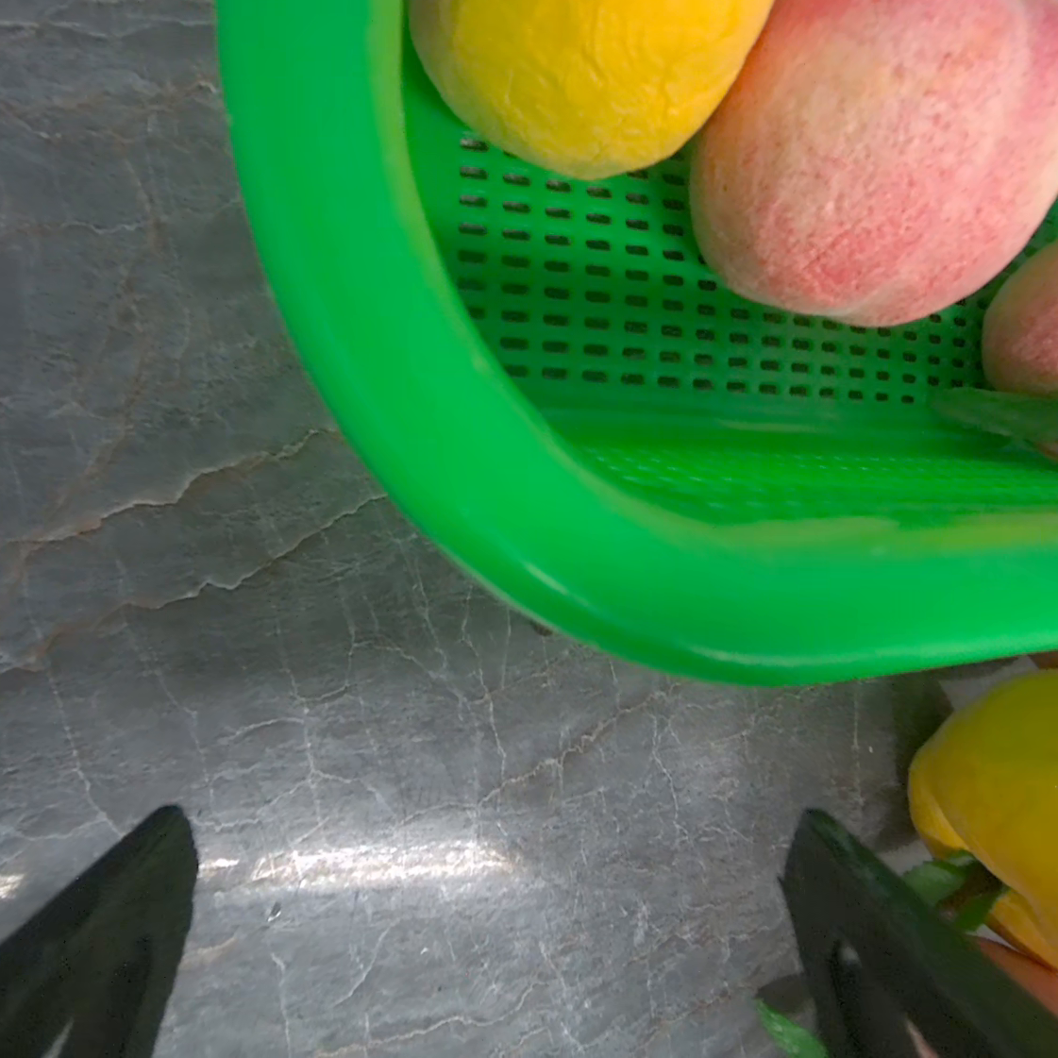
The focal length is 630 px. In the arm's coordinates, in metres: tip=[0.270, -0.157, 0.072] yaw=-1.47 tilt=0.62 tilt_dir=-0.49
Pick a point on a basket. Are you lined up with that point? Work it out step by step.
Basket: pixel (426, 258)
Where the gripper would land if it went straight down: (386, 717)
Offset right in the image ≈ -0.018 m, after correcting for the viewing angle (in raw pixels, the point is right of the landing spot)
Offset up in the image ≈ 0.070 m
Image right, in the arm's axes = (cos(yaw), sin(yaw)) = (cos(-1.47), sin(-1.47)) = (0.101, -0.995)
Image up, in the arm's axes = (-sin(yaw), cos(yaw)) = (0.995, 0.101)
Move = offset right × image right + offset up × image up = -0.018 × (0.101, -0.995) + 0.070 × (0.995, 0.101) = (0.068, 0.025) m
Target = tip + move = (0.270, -0.157) + (0.068, 0.025) = (0.338, -0.132) m
Distance to move = √(0.068² + 0.025²) = 0.072 m
Lined up (within 0.02 m)? 0.072 ≥ 0.02, so no
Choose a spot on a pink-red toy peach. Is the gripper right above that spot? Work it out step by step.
Pink-red toy peach: pixel (892, 140)
Where the gripper would land if it went straight down: (386, 717)
Offset right in the image ≈ 0.081 m
Offset up in the image ≈ 0.112 m
Image right, in the arm's axes = (cos(yaw), sin(yaw)) = (cos(-1.47), sin(-1.47)) = (0.101, -0.995)
Image up, in the arm's axes = (-sin(yaw), cos(yaw)) = (0.995, 0.101)
Move = offset right × image right + offset up × image up = 0.081 × (0.101, -0.995) + 0.112 × (0.995, 0.101) = (0.120, -0.069) m
Target = tip + move = (0.270, -0.157) + (0.120, -0.069) = (0.390, -0.226) m
Distance to move = √(0.120² + (-0.069)²) = 0.138 m
Lined up (within 0.02 m)? 0.138 ≥ 0.02, so no
